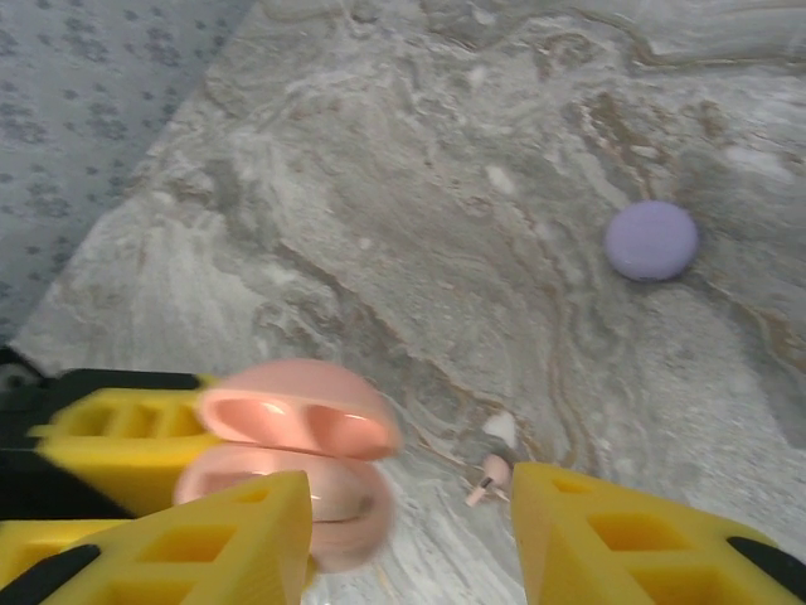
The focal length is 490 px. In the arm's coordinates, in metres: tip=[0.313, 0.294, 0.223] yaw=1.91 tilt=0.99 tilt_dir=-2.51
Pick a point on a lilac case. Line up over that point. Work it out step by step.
Lilac case: at (651, 240)
Where the gripper would land: (563, 532)
Gap right in the image ≈ 0.077 m
Gap up in the image ≈ 0.148 m
Image right, in the arm's axes = (cos(yaw), sin(yaw)) = (cos(1.91), sin(1.91)) = (-0.333, 0.943)
Image up, in the arm's axes = (-sin(yaw), cos(yaw)) = (-0.943, -0.333)
Move = gap right · image right + gap up · image up = 0.077 · (-0.333, 0.943) + 0.148 · (-0.943, -0.333) = (-0.165, 0.023) m
Target = tip + move = (0.313, 0.294) + (-0.165, 0.023) = (0.148, 0.317) m
Distance to move = √((-0.165)² + 0.023²) = 0.167 m
Lined up before moving (within 0.02 m)? 0.167 ≥ 0.02, so no
